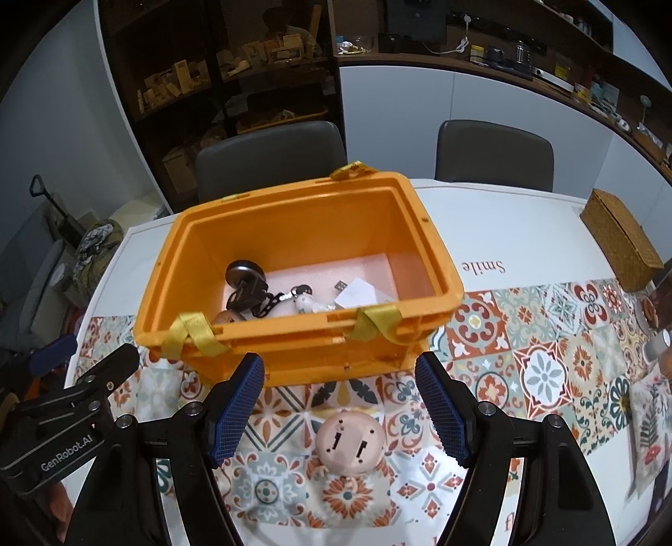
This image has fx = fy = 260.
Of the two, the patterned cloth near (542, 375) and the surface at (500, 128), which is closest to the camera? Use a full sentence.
For the patterned cloth near (542, 375) versus the surface at (500, 128), closer to the camera is the patterned cloth near (542, 375).

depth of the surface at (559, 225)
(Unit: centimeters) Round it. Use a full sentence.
The estimated depth of the surface at (559, 225) from the camera is 43 centimeters.

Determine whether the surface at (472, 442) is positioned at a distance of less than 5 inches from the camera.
Yes

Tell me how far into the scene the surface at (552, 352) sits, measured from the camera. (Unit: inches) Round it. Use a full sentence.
The estimated depth of the surface at (552, 352) from the camera is 10 inches.

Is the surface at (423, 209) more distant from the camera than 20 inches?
No

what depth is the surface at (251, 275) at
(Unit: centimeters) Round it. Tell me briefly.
The surface at (251, 275) is at a depth of 34 centimeters.

